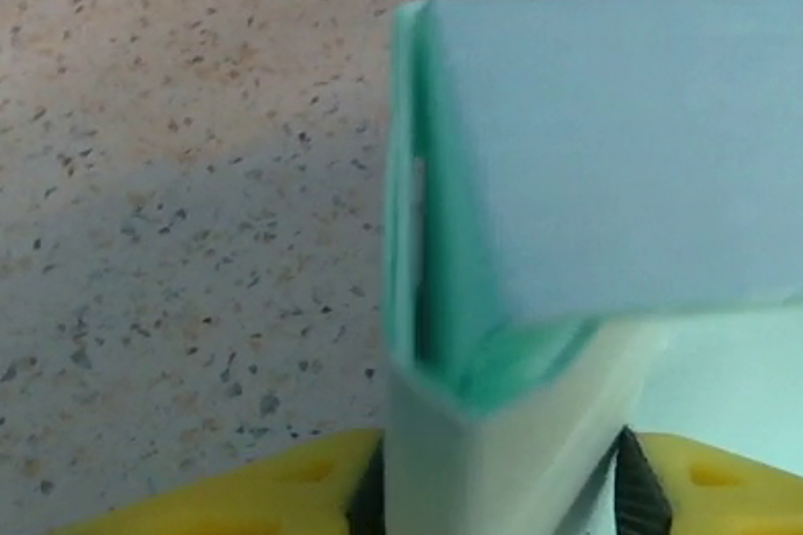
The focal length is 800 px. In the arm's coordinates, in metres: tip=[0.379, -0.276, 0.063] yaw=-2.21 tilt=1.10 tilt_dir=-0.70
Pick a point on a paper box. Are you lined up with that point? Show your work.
Paper box: at (767, 132)
Spot straight below the gripper: (510, 474)
Error right in the image ~ 0.016 m
Error up in the image ~ 0.016 m
Image right, in the arm's axes = (cos(yaw), sin(yaw)) = (cos(-2.21), sin(-2.21)) = (-0.597, -0.803)
Image up, in the arm's axes = (-sin(yaw), cos(yaw)) = (0.803, -0.597)
Move = error right * image right + error up * image up = 0.016 * (-0.597, -0.803) + 0.016 * (0.803, -0.597) = (0.003, -0.022) m
Goal = tip + move = (0.379, -0.276) + (0.003, -0.022) = (0.382, -0.298) m
Length of the move = sqrt(0.003**2 + (-0.022)**2) = 0.022 m
Lined up (within 0.02 m)? 0.022 >= 0.02, so no
